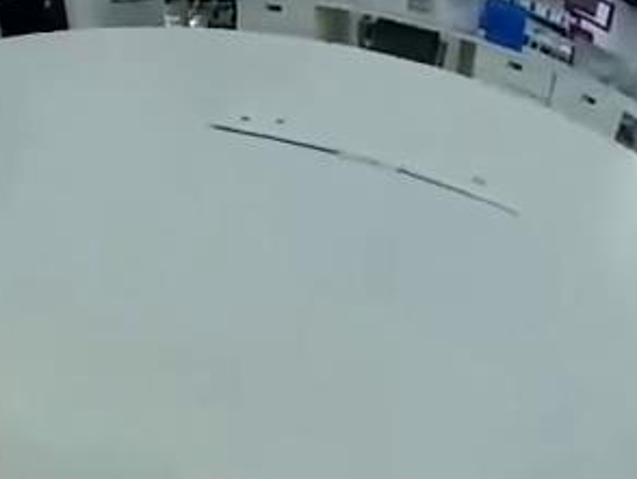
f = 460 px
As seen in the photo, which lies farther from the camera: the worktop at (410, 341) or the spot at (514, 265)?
The spot at (514, 265)
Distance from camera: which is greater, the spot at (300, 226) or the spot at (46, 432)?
The spot at (300, 226)
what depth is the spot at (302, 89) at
57.9 cm
